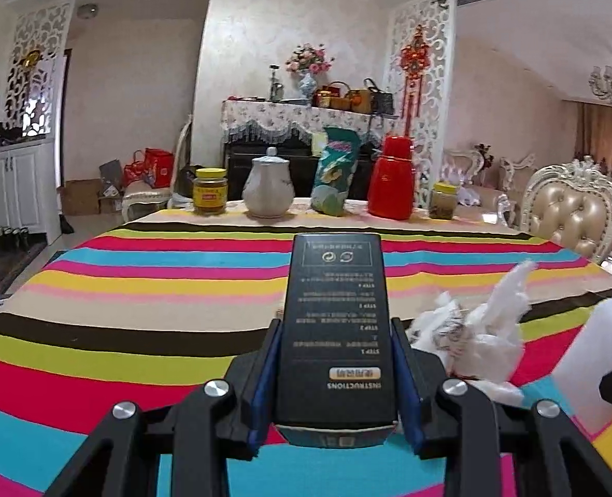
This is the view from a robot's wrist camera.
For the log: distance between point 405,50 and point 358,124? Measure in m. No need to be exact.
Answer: 0.9m
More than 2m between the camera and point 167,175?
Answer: yep
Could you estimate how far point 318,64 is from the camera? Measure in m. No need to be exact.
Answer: 2.4m
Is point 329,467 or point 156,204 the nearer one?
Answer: point 329,467
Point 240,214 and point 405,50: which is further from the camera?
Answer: point 405,50
